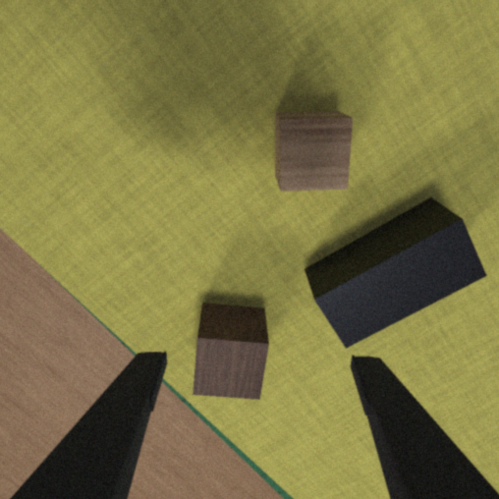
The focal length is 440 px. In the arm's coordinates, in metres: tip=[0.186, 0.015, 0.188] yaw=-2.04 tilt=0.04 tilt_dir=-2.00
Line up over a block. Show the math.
Block: pixel (312, 150)
Where the gripper would land: (248, 213)
Gap right in the picture ≈ 0.029 m
Gap up in the picture ≈ 0.043 m
Picture right, in the arm's axes = (cos(yaw), sin(yaw)) = (cos(-2.04), sin(-2.04)) = (-0.452, -0.892)
Picture up, in the arm's axes = (-sin(yaw), cos(yaw)) = (0.892, -0.452)
Move = gap right × picture right + gap up × picture up = 0.029 × (-0.452, -0.892) + 0.043 × (0.892, -0.452) = (0.025, -0.045) m
New position = tip + move = (0.186, 0.015) + (0.025, -0.045) = (0.211, -0.030) m
Distance to move = √(0.025² + (-0.045)²) = 0.051 m
Lined up already (within 0.02 m)? 0.051 ≥ 0.02, so no
